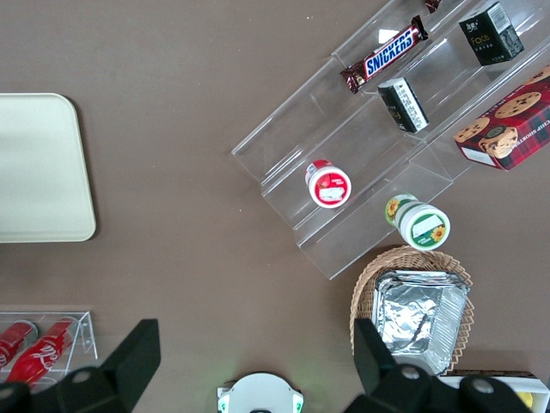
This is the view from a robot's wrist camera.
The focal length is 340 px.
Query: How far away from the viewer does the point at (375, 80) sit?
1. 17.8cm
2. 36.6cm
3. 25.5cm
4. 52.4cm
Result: 4
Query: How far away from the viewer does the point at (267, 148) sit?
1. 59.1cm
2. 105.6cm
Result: 1
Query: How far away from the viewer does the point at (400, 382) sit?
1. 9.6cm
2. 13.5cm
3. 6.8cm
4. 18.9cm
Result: 1
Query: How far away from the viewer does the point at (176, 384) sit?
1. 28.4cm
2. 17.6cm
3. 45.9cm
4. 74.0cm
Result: 4
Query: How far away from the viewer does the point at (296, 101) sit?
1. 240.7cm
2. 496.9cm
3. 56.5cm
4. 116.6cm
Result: 3
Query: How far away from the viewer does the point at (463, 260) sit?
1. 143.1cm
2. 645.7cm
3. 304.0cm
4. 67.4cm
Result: 4
